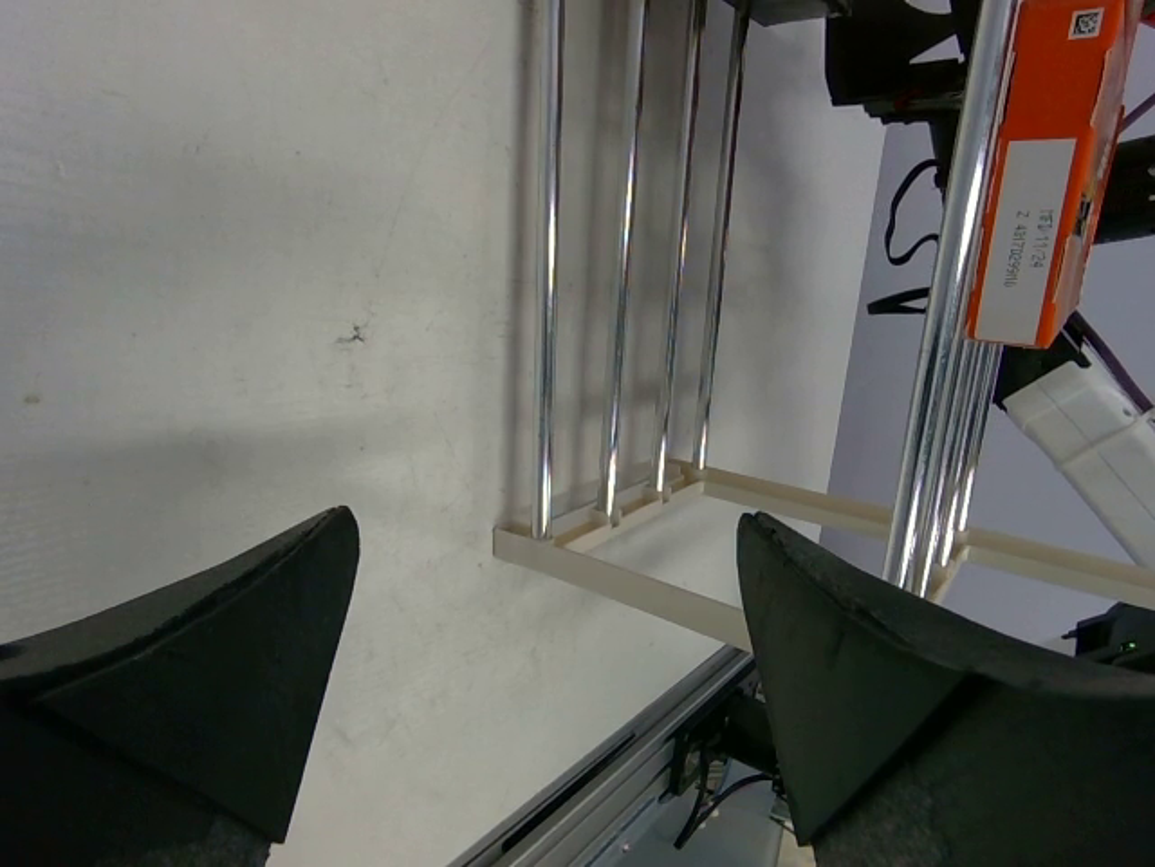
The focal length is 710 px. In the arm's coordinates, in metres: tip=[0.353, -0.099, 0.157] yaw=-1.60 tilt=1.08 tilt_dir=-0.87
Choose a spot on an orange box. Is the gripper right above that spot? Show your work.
Orange box: pixel (1069, 44)
Spot straight below the gripper: (205, 424)
Error right in the image ≈ 0.157 m
Error up in the image ≈ 0.115 m
Image right, in the arm's axes = (cos(yaw), sin(yaw)) = (cos(-1.60), sin(-1.60)) = (-0.029, -1.000)
Image up, in the arm's axes = (-sin(yaw), cos(yaw)) = (1.000, -0.029)
Move = error right * image right + error up * image up = 0.157 * (-0.029, -1.000) + 0.115 * (1.000, -0.029) = (0.110, -0.160) m
Target = tip + move = (0.353, -0.099) + (0.110, -0.160) = (0.463, -0.259) m
Distance to move = sqrt(0.110^2 + (-0.160)^2) = 0.194 m
Lined up (within 0.02 m)? 0.194 >= 0.02, so no
